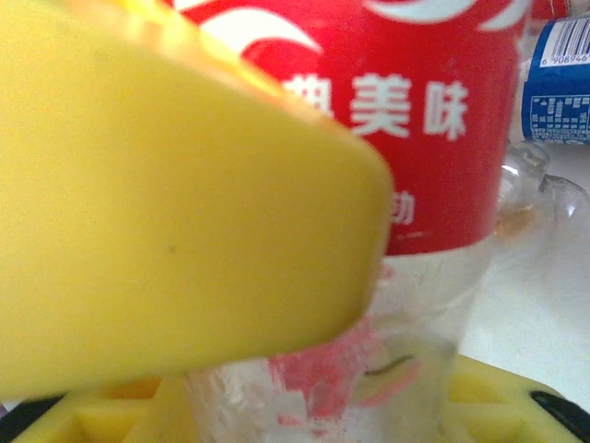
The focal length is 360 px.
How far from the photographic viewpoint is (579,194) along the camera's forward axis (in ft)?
0.601

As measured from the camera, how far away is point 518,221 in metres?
0.198

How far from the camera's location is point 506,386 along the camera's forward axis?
64 mm

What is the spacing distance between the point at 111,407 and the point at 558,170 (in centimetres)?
22.5

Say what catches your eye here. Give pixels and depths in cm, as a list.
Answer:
- blue-labelled bottle [558,83]: 15.1 cm

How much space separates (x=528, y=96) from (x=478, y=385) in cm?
14.5

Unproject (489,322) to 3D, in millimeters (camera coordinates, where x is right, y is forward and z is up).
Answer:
(107, 195, -55)

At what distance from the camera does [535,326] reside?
7.15 inches

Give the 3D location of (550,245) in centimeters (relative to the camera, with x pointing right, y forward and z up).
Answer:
(13.3, 18.6, -1.3)

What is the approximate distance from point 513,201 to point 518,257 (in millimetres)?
31

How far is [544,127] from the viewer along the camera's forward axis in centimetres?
16.6

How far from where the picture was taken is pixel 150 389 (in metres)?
0.068

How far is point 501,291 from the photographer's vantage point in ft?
0.640

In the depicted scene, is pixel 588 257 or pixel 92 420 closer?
pixel 92 420

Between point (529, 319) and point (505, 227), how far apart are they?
0.050 metres

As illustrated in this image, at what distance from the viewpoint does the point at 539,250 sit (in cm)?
18.8

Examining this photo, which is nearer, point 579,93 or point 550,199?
point 579,93

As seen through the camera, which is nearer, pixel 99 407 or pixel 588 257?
pixel 99 407
